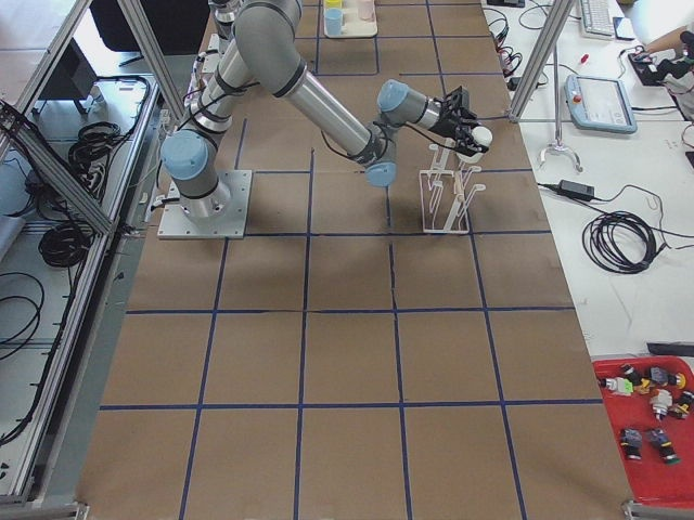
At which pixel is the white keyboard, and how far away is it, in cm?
(598, 23), 176.5 cm
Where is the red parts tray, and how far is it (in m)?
(648, 399), 1.002 m
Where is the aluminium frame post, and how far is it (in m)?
(554, 23), 1.105 m
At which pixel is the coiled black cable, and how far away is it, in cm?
(619, 242), 123.9 cm
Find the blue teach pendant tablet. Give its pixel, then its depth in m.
(601, 104), 1.523 m
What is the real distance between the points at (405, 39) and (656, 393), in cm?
149.4
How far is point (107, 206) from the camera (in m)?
2.035
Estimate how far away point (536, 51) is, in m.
1.207
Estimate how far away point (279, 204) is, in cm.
123.9
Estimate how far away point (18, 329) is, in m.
1.719
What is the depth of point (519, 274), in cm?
111.1
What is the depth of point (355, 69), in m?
1.560
